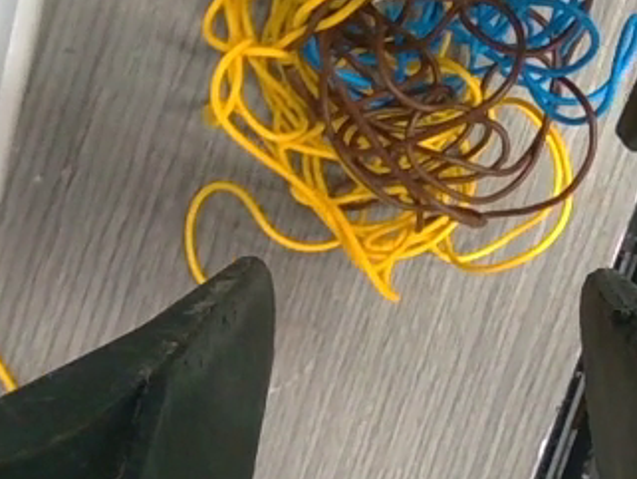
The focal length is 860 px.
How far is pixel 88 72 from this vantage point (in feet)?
0.739

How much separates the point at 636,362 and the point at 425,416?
0.167 meters

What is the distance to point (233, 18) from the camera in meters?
0.210

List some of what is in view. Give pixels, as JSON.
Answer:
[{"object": "cables", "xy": [409, 94]}]

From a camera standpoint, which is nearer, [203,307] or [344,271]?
[203,307]

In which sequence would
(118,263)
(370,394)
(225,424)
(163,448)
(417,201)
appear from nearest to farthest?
(163,448) < (225,424) < (417,201) < (118,263) < (370,394)

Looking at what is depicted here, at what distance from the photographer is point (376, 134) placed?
0.202 m

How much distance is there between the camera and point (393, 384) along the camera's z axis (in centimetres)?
25.8

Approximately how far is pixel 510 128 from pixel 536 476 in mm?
115

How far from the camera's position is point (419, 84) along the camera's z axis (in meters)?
0.205

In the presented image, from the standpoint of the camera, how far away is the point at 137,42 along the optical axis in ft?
0.740

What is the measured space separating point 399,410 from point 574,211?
8.0 cm

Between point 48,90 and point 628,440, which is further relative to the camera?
point 48,90

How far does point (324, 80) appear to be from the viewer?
196mm

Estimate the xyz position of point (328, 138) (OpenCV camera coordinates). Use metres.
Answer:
(0.003, -0.024, 0.206)

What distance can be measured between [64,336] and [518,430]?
13.7cm

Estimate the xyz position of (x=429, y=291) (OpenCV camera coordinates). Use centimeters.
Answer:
(3.4, 1.5, 25.4)

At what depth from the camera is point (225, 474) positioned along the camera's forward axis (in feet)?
0.390
